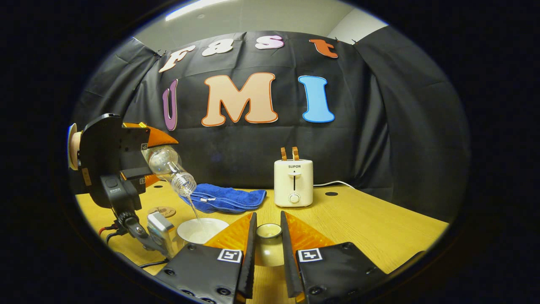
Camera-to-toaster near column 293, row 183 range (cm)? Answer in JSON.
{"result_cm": 41.8}
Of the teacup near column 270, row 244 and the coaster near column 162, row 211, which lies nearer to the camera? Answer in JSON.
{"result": "teacup"}
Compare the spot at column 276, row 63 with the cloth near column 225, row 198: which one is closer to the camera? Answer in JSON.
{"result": "cloth near column 225, row 198"}
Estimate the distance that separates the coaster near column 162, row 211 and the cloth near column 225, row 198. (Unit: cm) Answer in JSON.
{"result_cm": 23.9}
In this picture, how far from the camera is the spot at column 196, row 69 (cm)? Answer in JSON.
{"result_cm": 64.3}
